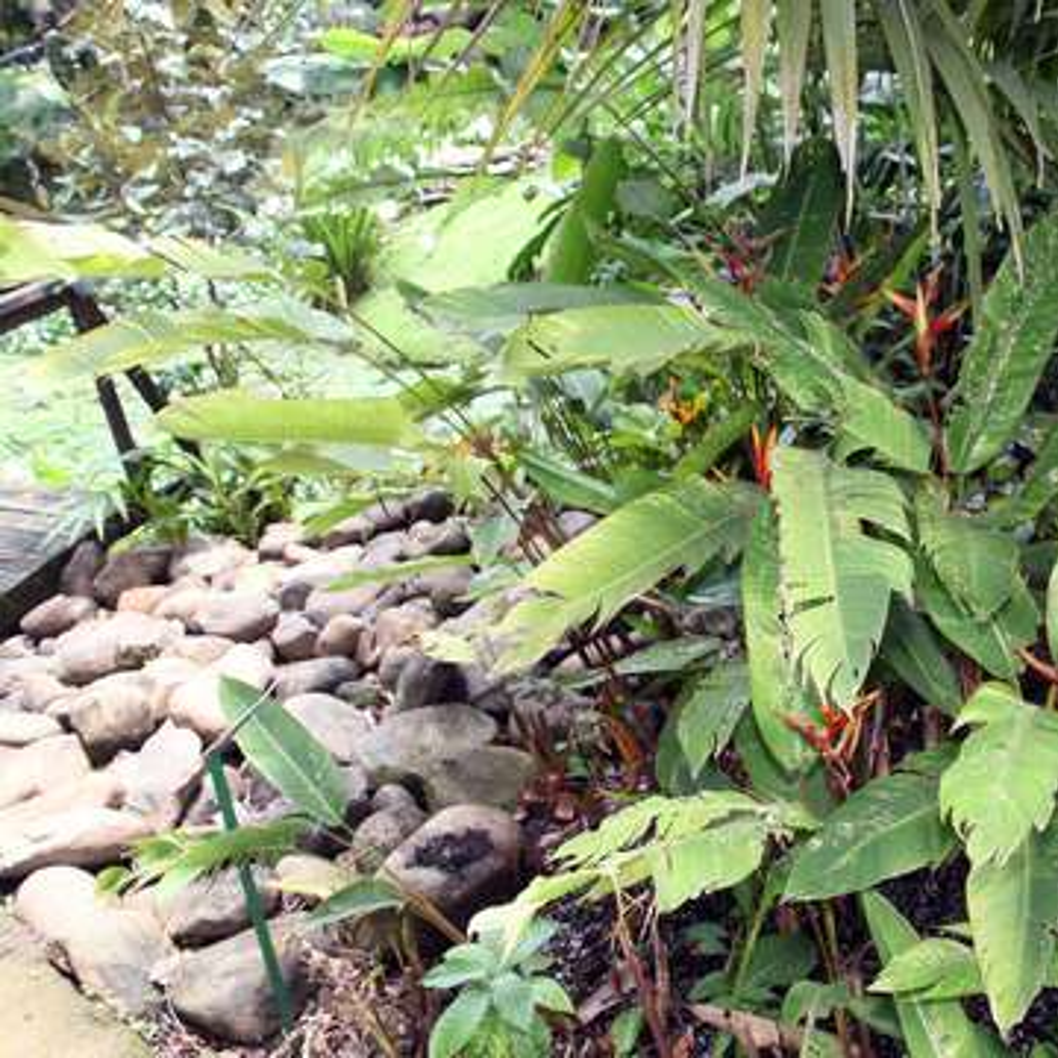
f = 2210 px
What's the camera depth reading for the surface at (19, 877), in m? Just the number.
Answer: 2.62
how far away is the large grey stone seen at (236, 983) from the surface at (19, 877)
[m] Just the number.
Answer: 0.44
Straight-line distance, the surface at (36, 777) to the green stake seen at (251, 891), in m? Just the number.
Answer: 0.80
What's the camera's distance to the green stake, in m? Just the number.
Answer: 2.17
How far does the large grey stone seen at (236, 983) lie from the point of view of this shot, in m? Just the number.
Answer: 2.34
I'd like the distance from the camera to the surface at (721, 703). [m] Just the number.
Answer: 2.10
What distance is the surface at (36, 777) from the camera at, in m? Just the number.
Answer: 2.84
